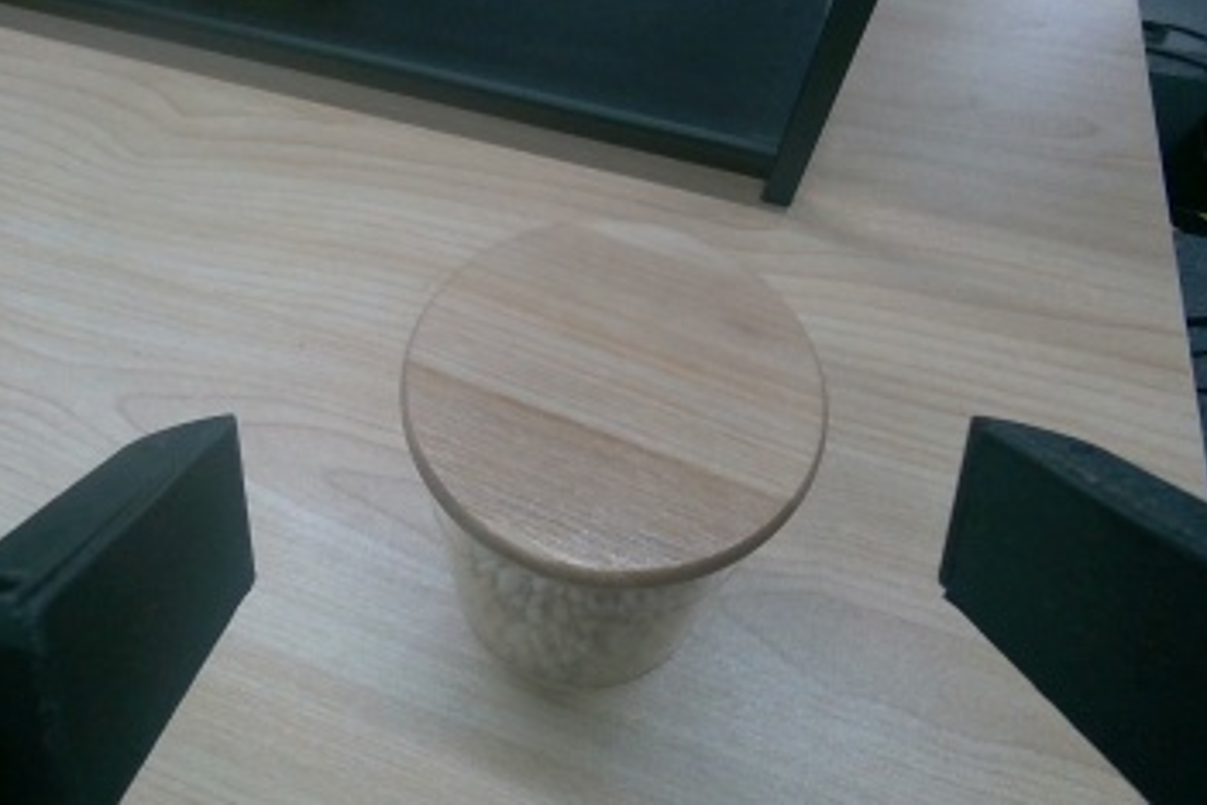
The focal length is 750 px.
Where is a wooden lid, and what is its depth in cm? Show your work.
Pixel: (613, 380)
Endpoints: (403, 374), (819, 447)
Span in pixels = √((819 - 403)² + (447 - 374)²) = 422 px
Physical span ≈ 6.4 cm
Distance from the camera = focal length × physical span / span in pixels = 750 × 6.4 / 422 = 11.4 cm
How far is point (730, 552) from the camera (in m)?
0.104
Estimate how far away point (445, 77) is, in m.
0.259
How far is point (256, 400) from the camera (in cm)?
21.4
